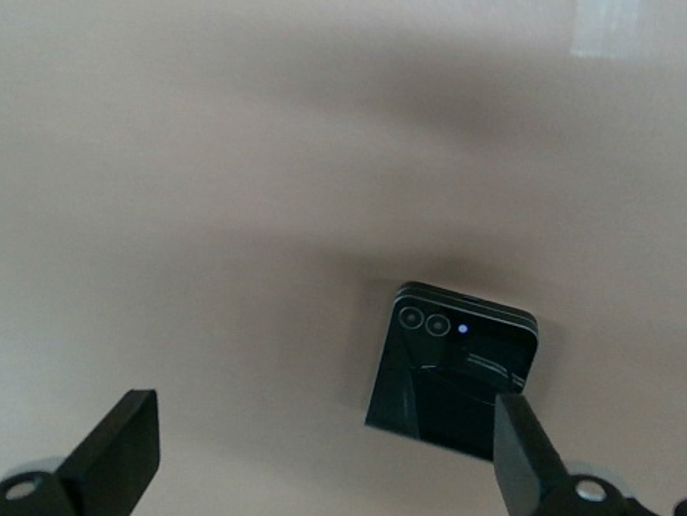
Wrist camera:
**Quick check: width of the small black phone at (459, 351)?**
7.0 cm

